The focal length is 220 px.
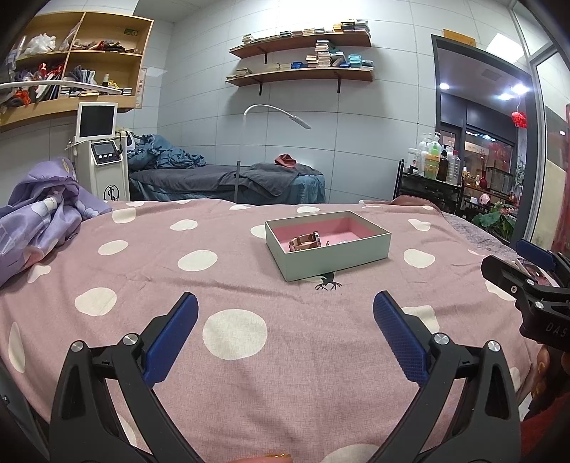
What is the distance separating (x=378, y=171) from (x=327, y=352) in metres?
1.493

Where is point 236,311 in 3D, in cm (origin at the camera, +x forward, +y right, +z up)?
(24.1, -5.6, -9.6)

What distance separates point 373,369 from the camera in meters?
0.160

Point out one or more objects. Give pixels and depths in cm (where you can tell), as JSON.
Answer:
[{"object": "bundled purple quilt", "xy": [39, 217]}, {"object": "pink polka-dot bedspread", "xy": [149, 285], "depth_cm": 26.6}, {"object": "pink strap", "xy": [305, 242]}]

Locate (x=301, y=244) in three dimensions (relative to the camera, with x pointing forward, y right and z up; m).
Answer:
(0.440, 0.034, -0.029)

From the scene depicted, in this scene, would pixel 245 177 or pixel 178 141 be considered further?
pixel 178 141

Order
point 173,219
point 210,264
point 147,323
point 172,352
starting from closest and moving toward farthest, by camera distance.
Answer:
point 172,352 < point 147,323 < point 210,264 < point 173,219

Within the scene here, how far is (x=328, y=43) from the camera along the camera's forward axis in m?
1.129

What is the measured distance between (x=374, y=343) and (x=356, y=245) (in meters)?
0.179

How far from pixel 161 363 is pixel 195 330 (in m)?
0.160

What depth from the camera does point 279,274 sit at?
1.099ft

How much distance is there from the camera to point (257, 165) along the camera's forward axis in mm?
1186

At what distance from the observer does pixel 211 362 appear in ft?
0.555

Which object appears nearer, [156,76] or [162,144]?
[162,144]

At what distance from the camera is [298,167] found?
1258 mm

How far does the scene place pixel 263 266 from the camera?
35.4cm

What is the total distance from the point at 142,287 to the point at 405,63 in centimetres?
185.8

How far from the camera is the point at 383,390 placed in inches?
5.41
